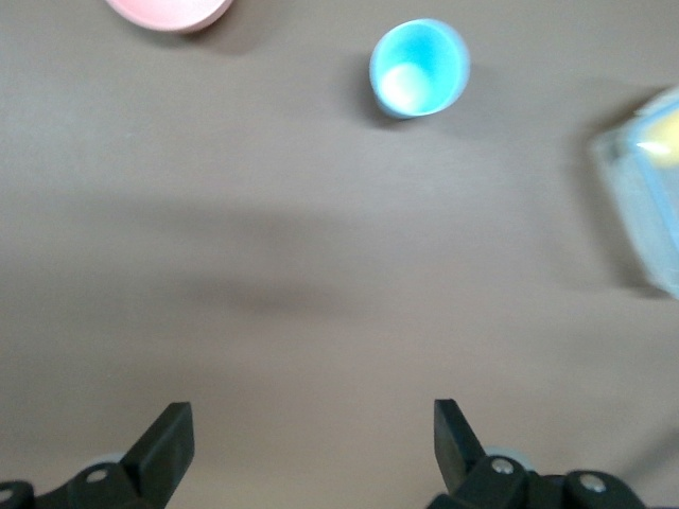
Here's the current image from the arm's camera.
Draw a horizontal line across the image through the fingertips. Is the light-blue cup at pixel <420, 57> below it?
no
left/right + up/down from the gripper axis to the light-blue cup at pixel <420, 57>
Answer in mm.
right by 91, then up by 227
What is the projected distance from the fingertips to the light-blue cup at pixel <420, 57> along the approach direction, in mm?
267
